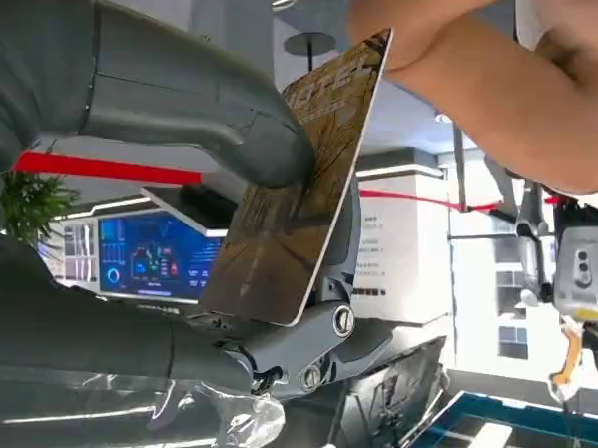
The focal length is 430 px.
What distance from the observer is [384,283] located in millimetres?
5436

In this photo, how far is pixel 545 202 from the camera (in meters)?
1.758

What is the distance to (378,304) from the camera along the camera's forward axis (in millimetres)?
5475

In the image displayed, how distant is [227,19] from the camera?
1.167m

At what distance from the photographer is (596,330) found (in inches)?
62.25

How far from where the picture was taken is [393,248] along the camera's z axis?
5377mm

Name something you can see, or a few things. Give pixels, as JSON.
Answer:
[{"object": "card", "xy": [298, 201]}]

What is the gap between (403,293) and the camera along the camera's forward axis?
5.300m

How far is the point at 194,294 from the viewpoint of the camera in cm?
727.5
